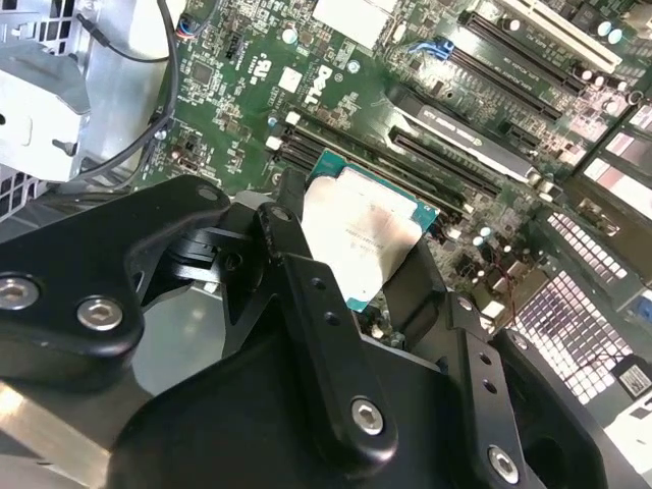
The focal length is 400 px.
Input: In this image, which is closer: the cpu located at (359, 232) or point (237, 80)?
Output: the cpu located at (359, 232)
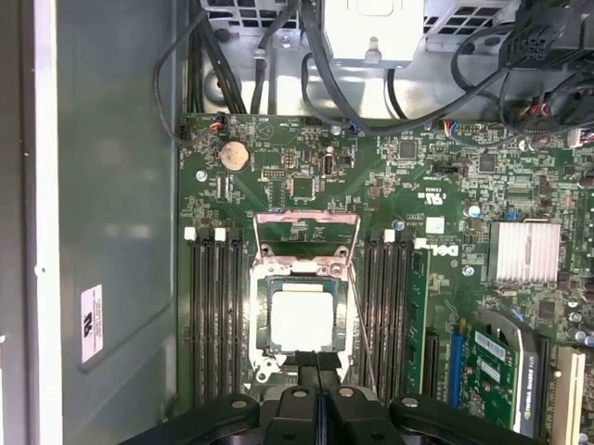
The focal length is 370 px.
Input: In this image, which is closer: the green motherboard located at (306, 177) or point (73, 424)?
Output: point (73, 424)
